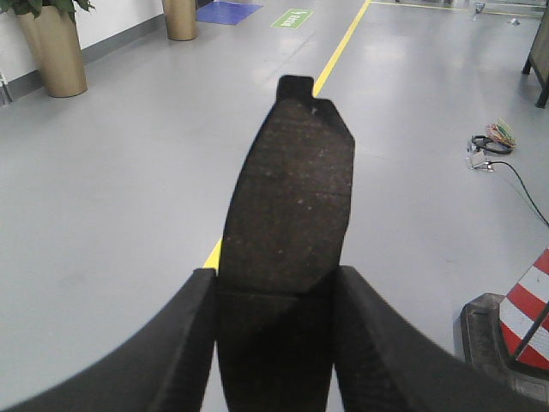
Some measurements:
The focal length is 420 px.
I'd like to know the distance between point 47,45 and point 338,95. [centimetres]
That's roughly 175.2 cm.
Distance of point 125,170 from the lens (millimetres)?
I'd estimate 1980 mm.
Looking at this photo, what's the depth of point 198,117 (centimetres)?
Roughly 244.8 cm.
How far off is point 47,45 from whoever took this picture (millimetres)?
Estimated at 2456 mm.
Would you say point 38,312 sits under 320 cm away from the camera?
yep
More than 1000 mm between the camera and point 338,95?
yep
